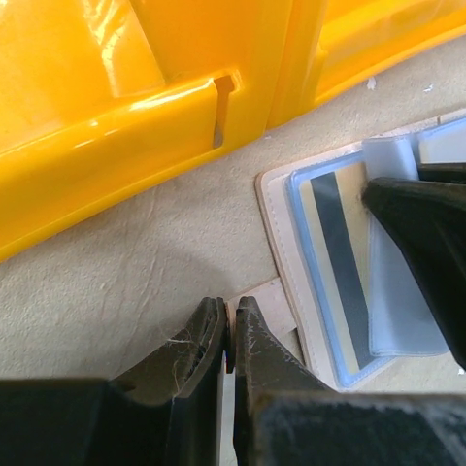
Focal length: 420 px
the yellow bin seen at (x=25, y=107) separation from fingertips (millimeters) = 90
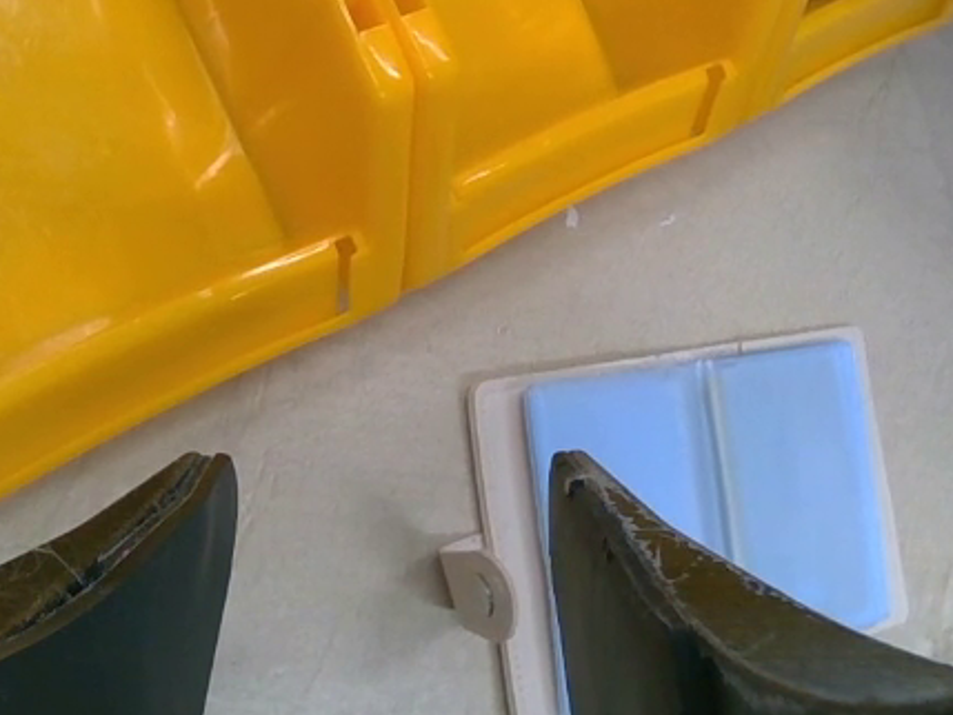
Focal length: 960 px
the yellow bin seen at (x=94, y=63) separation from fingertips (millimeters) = 143
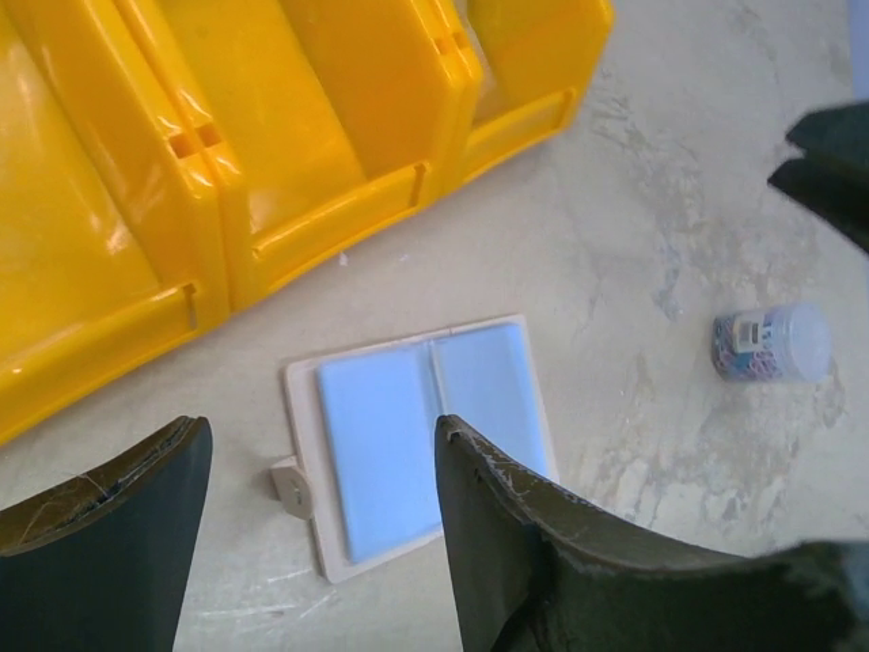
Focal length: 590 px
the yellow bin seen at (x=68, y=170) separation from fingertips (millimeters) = 162
